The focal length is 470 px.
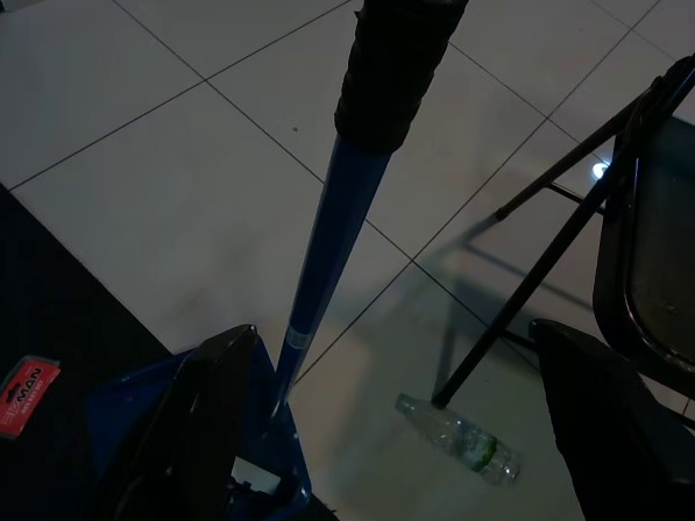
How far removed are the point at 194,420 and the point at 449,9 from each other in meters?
0.068

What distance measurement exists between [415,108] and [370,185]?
0.019m

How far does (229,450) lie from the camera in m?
0.090

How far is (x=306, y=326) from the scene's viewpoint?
0.469 feet

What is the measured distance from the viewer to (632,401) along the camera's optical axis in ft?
0.241

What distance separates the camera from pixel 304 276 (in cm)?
12.1

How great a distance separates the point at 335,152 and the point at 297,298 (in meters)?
0.057

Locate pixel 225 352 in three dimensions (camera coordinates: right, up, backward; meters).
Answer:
(-0.023, -0.017, -0.089)

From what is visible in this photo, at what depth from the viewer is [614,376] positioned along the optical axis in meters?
0.078

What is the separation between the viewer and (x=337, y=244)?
10.4 cm

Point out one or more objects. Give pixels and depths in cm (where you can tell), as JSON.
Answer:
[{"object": "handle", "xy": [325, 261], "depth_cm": 11.0}, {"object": "clear plastic bottle", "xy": [456, 437]}]

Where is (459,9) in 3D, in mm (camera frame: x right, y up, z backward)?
(14, 32, -59)

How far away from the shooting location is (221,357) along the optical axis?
87 millimetres

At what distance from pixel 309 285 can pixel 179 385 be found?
5.0 centimetres

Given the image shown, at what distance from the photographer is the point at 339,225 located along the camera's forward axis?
3.87 inches
